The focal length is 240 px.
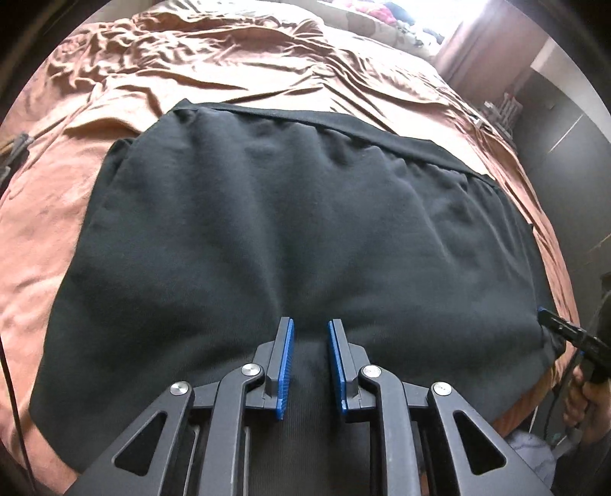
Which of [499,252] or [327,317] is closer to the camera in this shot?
[327,317]

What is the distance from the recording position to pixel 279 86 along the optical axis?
28.2 centimetres

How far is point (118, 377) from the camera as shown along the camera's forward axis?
0.082m

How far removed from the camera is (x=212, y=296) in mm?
110

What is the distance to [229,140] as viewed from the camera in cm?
15.9

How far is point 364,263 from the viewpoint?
14.9 cm

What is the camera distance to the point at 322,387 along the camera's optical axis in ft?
0.346

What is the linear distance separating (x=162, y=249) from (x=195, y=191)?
4.4 cm

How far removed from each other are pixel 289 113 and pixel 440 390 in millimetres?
248

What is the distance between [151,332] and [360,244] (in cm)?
13.6

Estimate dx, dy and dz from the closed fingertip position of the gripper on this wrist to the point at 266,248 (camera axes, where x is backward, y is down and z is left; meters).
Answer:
(-0.002, -0.044, 0.023)

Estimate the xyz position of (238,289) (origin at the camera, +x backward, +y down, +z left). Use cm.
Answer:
(-11.6, 1.3, 3.5)

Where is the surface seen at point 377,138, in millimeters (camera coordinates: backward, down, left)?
(-228, -141, -79)

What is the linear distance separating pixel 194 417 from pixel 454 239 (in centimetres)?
23.2

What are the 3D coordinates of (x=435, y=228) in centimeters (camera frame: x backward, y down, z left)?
(-18.9, -3.3, -11.6)

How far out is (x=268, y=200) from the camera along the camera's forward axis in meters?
0.148

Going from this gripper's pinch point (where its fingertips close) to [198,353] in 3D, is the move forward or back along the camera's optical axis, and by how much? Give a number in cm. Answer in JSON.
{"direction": "back", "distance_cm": 3.2}

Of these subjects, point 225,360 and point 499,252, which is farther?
point 499,252

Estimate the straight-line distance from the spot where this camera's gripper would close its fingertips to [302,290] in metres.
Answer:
0.021

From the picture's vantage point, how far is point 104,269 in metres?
0.095

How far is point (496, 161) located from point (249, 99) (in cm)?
62.3

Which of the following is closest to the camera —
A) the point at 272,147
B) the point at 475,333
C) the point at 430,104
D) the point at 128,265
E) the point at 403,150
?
the point at 128,265

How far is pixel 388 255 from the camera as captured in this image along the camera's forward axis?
0.157 m

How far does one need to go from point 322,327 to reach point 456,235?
0.535 feet

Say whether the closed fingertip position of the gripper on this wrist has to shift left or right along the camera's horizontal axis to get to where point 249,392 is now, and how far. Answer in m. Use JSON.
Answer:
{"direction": "left", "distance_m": 0.020}

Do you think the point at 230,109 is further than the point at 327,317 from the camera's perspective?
Yes

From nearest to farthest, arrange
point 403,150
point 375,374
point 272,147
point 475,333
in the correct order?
point 375,374 → point 475,333 → point 272,147 → point 403,150
